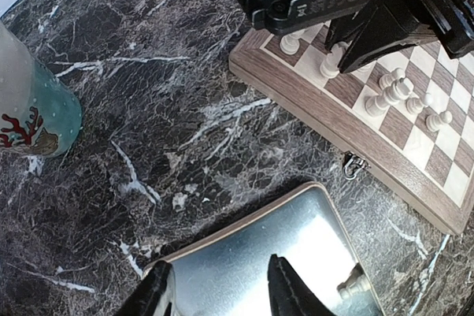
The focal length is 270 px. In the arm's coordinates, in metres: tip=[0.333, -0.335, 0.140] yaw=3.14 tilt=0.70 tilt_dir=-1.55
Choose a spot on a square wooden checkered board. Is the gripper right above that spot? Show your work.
Square wooden checkered board: pixel (425, 165)
Spot straight below the gripper: (224, 234)
Gap right in the image ≈ 0.185 m
Gap up in the image ≈ 0.043 m
Image right, in the arm's axes = (cos(yaw), sin(yaw)) = (cos(3.14), sin(3.14)) = (-1.000, 0.002)
Image up, in the arm's axes = (-sin(yaw), cos(yaw)) = (-0.002, -1.000)
Move = gap right × image right + gap up × image up = 0.185 × (-1.000, 0.002) + 0.043 × (-0.002, -1.000) = (-0.185, -0.043) m
Target = tip + move = (0.333, -0.335) + (-0.185, -0.043) = (0.148, -0.378) m
Length of the move = √((-0.185)² + (-0.043)²) = 0.190 m
Lined up (within 0.02 m)? 0.190 ≥ 0.02, so no
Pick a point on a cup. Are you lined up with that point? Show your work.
Cup: pixel (25, 113)
Spot straight below the gripper: (224, 234)
Gap right in the image ≈ -0.134 m
Gap up in the image ≈ 0.082 m
Image right, in the arm's axes = (cos(yaw), sin(yaw)) = (cos(3.14), sin(3.14)) = (-1.000, 0.002)
Image up, in the arm's axes = (-sin(yaw), cos(yaw)) = (-0.002, -1.000)
Move = gap right × image right + gap up × image up = -0.134 × (-1.000, 0.002) + 0.082 × (-0.002, -1.000) = (0.134, -0.082) m
Target = tip + move = (0.333, -0.335) + (0.134, -0.082) = (0.467, -0.417) m
Length of the move = √(0.134² + (-0.082)²) = 0.157 m
Lined up (within 0.02 m)? 0.157 ≥ 0.02, so no
